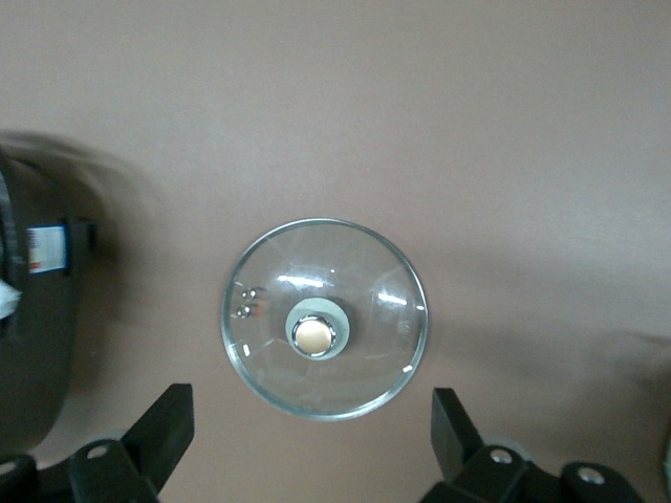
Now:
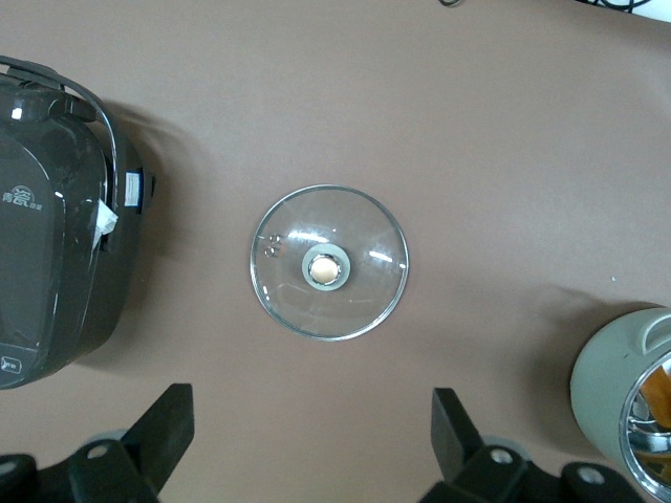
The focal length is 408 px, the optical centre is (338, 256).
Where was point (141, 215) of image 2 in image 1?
[71, 277]
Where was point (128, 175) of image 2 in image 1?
[40, 231]
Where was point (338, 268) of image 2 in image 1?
[331, 332]
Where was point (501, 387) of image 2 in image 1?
hidden
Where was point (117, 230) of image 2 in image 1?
[28, 306]
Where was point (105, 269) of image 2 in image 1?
[14, 362]
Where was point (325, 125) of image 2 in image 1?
[305, 140]
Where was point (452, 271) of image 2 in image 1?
[488, 321]
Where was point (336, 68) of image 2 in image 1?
[313, 65]
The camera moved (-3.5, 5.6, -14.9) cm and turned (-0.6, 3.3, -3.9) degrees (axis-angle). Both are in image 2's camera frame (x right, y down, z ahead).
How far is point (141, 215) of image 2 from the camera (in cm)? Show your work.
In image 1: (71, 277)
Lens distortion: small
Corrected for the turn = (71, 277) rotated by (0.6, -3.3, 3.9) degrees = (35, 254)
Parallax in x = 35 - 141 = -106 px
Pixels from centre = 35 - 338 = -303 px
Depth = (focal length × move right - pixels from centre × move ahead) / parallax = (408 × (-3.5) - (-303) × (-14.9)) / (-106) = (-1428 - 4514.7) / (-106) = -5942.7 / (-106) = 56.1 cm
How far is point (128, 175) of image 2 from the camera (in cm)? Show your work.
In image 1: (40, 231)
Lens distortion: small
Corrected for the turn = (40, 231) rotated by (0.6, -3.3, 3.9) degrees = (5, 203)
Parallax in x = 5 - 128 = -123 px
Pixels from centre = 5 - 338 = -333 px
Depth = (focal length × move right - pixels from centre × move ahead) / parallax = (408 × (-3.5) - (-333) × (-14.9)) / (-123) = (-1428 - 4961.7) / (-123) = -6389.7 / (-123) = 51.9 cm
